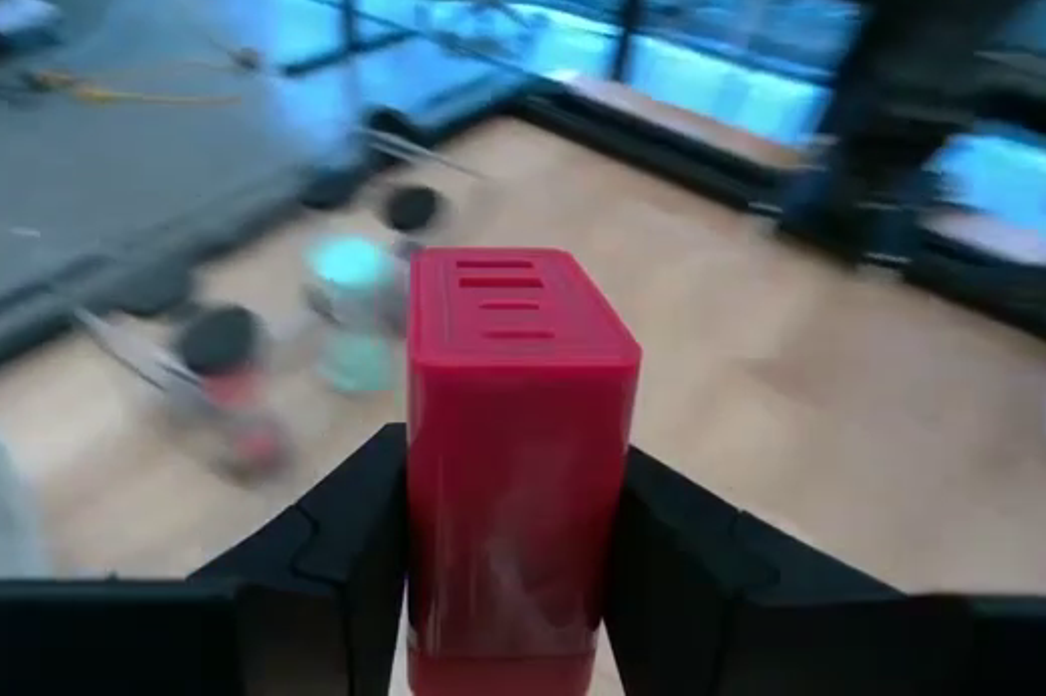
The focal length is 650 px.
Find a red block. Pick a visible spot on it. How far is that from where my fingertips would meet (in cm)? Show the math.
Where the fingertips would meet: at (492, 454), depth ≈ 11.0 cm
Red block: at (521, 344), depth ≈ 7.8 cm
Forward = object depth − fingertip depth = 7.8 − 11.0 = -3.2 cm
Right of the fingertips ≈ 0.1 cm
Down from the fingertips ≈ -1.9 cm
Distance = √(forward² + right² + down²) = √((-3.2)² + 0.1² + (-1.9)²) = 3.7 cm
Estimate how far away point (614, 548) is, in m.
0.087
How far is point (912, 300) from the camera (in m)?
0.547
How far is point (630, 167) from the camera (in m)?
0.689
